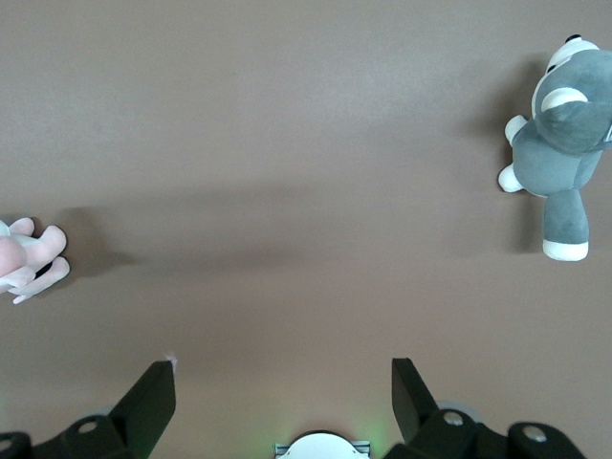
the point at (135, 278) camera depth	63 centimeters
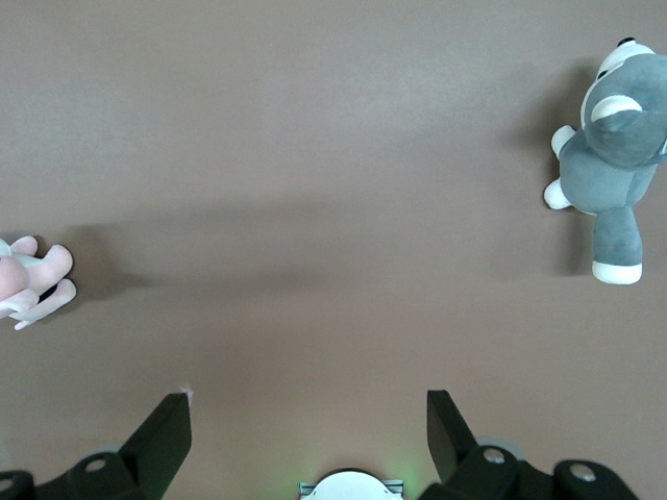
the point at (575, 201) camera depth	51 centimeters
